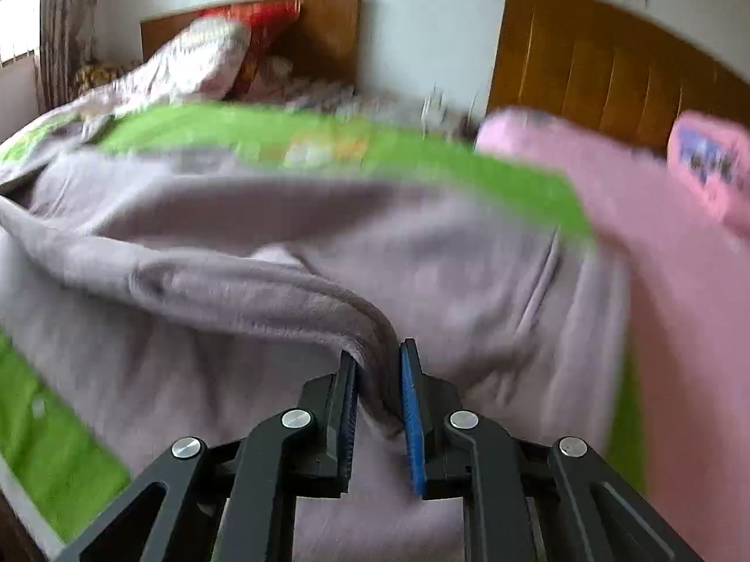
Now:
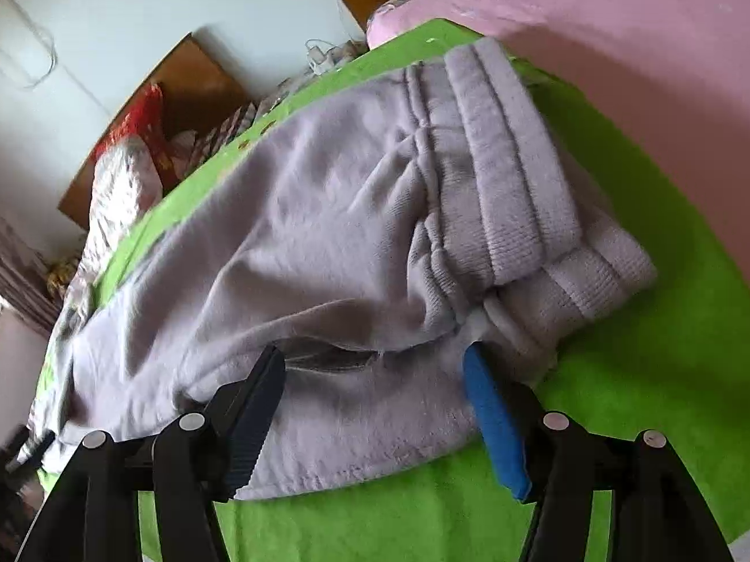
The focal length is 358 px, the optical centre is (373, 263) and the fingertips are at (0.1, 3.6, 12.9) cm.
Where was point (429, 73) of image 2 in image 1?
[567, 263]
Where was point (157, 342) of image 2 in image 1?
[144, 239]
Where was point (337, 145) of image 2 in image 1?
[456, 247]
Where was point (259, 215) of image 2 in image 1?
[337, 233]
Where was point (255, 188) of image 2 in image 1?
[352, 208]
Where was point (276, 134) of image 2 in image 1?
[412, 188]
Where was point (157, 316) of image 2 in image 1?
[157, 220]
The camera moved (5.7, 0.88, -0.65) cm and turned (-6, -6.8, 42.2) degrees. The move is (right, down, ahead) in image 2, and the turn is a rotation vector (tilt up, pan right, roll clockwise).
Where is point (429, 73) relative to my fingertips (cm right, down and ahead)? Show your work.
Same point in image 1: (567, 263)
Lens distortion: noticeable, but triangulation still works here
Without the rotation = (567, 263) rotated by (6, 6.8, -42.2) degrees = (558, 68)
Shift in x = 558 - 429 = 129 px
Pixels from centre = 558 - 373 = 185 px
Depth = (focal length · move right - pixels from centre · move ahead) / shift = (358 · 5.7 - 185 · (-0.65)) / 129 = (2040.6 - (-120.25)) / 129 = 2160.85 / 129 = 16.8 cm
Right of the camera ≈ 2.9 cm
Down from the camera ≈ -10.1 cm
From the fingertips = (right, down, depth) - fingertips = (2.9, -10.1, 16.8) - (0.1, 3.6, 12.9) = (2.8, -13.7, 3.9) cm
Between the fingers? no
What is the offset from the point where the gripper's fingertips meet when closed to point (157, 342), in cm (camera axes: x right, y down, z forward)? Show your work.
Same point in image 1: (144, 239)
Lens distortion: too large to triangulate
Depth by eye ≈ 24.2 cm
Right of the camera ≈ -17.3 cm
Down from the camera ≈ 6.3 cm
From the fingertips = (right, down, depth) - fingertips = (-17.3, 6.3, 24.2) - (0.1, 3.6, 12.9) = (-17.4, 2.7, 11.3) cm
Between the fingers? no
